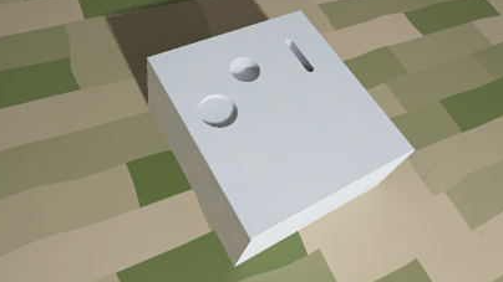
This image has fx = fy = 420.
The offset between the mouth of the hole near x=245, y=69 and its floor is 9 millimeters.
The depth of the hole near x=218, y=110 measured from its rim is 4 millimeters.
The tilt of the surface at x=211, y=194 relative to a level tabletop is 90°.
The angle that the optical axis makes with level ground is 59°.
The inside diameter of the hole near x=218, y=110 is 24 millimeters.
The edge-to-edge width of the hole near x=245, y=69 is 20 millimeters.
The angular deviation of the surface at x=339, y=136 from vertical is 90°.
